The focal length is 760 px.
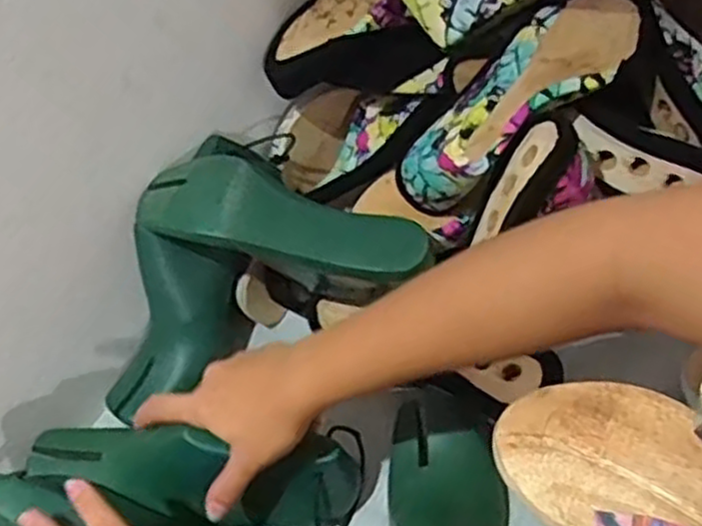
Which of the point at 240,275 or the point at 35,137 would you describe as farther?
the point at 240,275

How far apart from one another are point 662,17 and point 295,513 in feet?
1.64

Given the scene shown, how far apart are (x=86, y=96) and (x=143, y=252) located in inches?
5.15

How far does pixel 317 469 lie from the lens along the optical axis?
524mm

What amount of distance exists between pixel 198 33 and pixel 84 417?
318 mm

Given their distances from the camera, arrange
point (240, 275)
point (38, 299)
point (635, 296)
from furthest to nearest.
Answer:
point (240, 275)
point (38, 299)
point (635, 296)

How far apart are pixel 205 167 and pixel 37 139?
11.5 cm

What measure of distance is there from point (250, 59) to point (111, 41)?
5.60 inches

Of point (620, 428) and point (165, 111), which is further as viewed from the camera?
point (165, 111)

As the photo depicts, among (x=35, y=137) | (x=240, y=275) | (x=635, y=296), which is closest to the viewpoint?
(x=635, y=296)

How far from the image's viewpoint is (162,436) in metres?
0.53

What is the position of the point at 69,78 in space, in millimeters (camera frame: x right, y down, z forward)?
(-184, -123, 534)

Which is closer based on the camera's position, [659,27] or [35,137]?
[35,137]

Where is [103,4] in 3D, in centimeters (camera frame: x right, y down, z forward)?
(-16.3, -17.3, 53.5)

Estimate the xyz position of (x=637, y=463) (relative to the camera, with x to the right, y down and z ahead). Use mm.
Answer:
(128, 90, 323)

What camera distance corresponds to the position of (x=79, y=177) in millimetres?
575

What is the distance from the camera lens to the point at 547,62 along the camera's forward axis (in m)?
0.54

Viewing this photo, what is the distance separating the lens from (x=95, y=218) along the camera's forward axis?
605 millimetres

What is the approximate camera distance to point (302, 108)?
70.3 cm

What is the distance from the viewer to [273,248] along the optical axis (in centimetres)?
55.5

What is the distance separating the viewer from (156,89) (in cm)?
60.2

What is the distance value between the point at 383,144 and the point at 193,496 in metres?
0.32

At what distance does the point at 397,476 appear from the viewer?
536 mm
